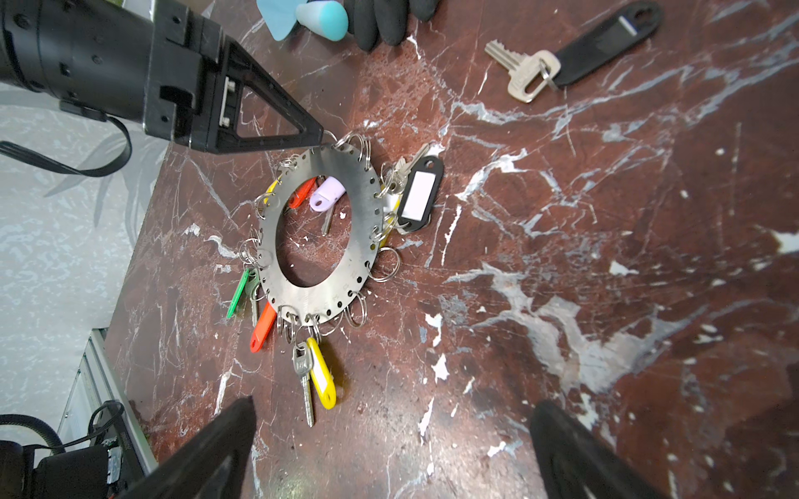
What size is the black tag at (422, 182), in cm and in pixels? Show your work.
True size ≈ 4.9 cm
Edges: (408, 231), (431, 156)
Size in the image = √((431 − 408)² + (231 − 156)²) = 78 px
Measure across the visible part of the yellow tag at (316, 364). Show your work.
True size ≈ 4.6 cm
Edges: (307, 340), (333, 406)
Size in the image = √((333 − 307)² + (406 − 340)²) = 71 px
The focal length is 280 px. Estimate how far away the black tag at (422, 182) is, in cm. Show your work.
Depth = focal length × true size / size in the image = 280 × 4.9 / 78 = 17.6 cm
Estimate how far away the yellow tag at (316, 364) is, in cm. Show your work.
Depth = focal length × true size / size in the image = 280 × 4.6 / 71 = 18.1 cm
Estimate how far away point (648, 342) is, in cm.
11.1
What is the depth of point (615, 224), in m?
0.125
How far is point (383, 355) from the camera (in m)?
0.177
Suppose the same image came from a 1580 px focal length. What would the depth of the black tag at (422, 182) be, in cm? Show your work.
Depth = focal length × true size / size in the image = 1580 × 4.9 / 78 = 99.3 cm
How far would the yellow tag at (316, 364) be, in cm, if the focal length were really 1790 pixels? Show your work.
Depth = focal length × true size / size in the image = 1790 × 4.6 / 71 = 116.0 cm
